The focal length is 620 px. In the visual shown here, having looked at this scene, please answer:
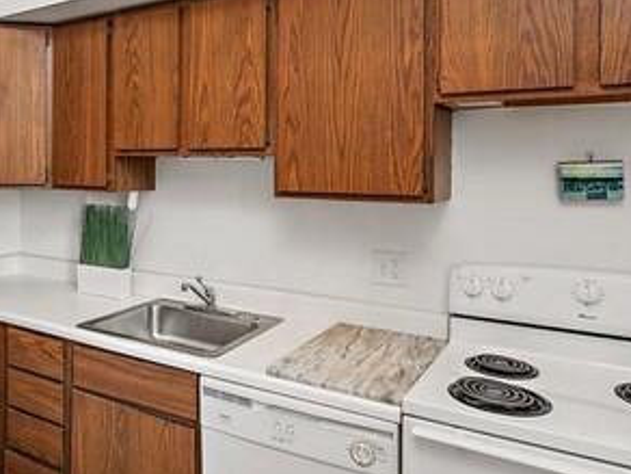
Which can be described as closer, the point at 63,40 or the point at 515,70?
the point at 515,70

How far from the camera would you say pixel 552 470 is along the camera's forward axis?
156 cm

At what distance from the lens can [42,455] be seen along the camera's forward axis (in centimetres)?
233

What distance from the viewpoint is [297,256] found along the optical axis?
2508 mm

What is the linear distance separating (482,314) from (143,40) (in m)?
1.58

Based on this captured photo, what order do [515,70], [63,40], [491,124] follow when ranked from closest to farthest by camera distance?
[515,70] < [491,124] < [63,40]

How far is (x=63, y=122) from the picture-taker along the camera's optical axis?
2.57 meters

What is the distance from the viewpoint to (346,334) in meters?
2.31

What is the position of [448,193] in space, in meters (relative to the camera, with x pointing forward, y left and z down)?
(2.21, -0.43, -0.16)

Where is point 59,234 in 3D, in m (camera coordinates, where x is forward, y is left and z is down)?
(3.06, 1.34, -0.01)

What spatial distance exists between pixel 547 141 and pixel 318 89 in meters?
0.72

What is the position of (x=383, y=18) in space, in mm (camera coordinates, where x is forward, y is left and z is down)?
(1935, -201, -681)

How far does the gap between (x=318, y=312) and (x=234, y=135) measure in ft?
2.50

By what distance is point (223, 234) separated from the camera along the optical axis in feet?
8.66

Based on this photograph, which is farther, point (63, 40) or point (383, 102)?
point (63, 40)

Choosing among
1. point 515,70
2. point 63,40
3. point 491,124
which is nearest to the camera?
point 515,70

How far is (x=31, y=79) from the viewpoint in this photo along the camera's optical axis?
2557 mm

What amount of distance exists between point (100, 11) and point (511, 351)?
1.99 m

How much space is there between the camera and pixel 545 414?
1674 mm

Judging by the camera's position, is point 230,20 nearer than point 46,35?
Yes

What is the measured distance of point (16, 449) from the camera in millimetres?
2395

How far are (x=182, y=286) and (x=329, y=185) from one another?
0.92 meters

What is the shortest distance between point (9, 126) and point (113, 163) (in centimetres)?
53
